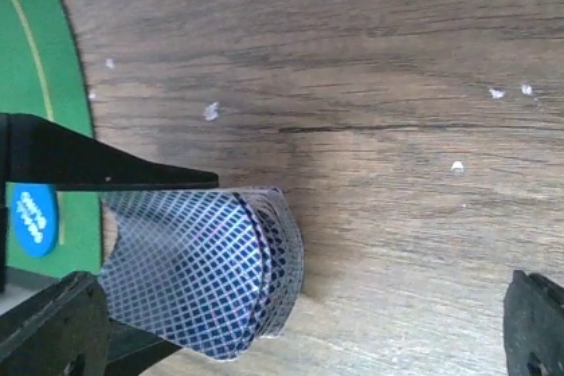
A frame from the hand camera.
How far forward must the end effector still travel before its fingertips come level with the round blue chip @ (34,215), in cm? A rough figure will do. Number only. 17
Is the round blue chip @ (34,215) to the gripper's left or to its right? left
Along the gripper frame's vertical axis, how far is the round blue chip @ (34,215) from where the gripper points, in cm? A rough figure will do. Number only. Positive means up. -11
